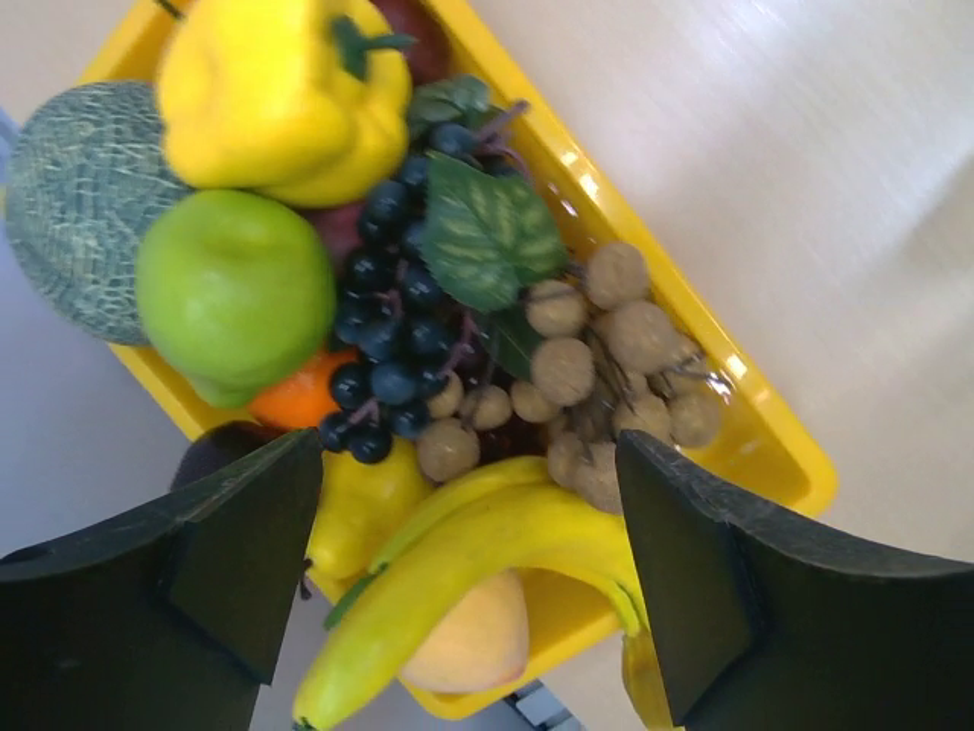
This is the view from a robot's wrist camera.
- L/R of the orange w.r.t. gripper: left
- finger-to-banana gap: 91 mm
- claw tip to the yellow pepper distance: 129 mm
